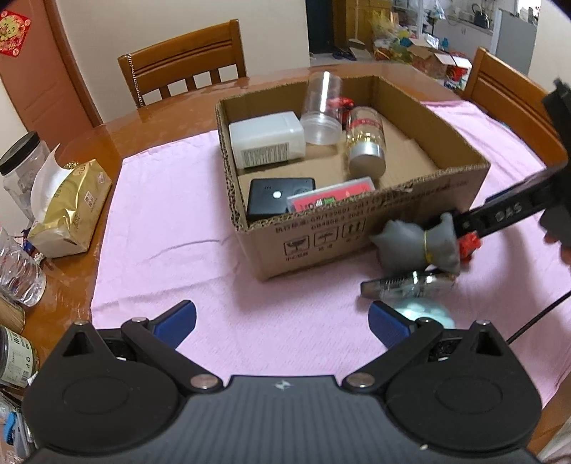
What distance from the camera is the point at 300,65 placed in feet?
6.025

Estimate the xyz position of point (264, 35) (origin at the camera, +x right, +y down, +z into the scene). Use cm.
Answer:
(-13.8, -154.0, 156.3)

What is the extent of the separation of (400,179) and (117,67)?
2177 mm

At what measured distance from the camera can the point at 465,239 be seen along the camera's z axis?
198mm

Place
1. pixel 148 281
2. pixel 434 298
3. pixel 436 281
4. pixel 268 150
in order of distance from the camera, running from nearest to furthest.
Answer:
pixel 436 281 → pixel 434 298 → pixel 148 281 → pixel 268 150

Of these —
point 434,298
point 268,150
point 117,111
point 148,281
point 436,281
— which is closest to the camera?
point 436,281

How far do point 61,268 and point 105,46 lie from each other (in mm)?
2015

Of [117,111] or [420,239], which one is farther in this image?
[117,111]

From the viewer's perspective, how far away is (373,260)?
0.240 m

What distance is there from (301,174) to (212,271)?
143 mm

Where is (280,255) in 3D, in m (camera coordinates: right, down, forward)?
(-0.002, 0.012, 0.208)

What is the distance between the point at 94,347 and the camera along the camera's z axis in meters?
0.065

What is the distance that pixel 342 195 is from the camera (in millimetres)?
243

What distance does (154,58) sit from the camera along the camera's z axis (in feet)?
1.980

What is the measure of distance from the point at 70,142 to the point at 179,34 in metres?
1.499

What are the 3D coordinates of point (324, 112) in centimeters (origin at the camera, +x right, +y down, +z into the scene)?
(5.0, -15.2, 28.9)

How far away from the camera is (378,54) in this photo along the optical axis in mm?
2701

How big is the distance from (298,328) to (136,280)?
0.175m

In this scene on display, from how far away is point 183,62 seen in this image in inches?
25.34

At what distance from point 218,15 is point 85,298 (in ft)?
6.598

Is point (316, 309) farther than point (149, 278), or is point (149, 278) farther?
point (149, 278)

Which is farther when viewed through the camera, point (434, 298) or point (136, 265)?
point (136, 265)

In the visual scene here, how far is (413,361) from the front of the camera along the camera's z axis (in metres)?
0.068
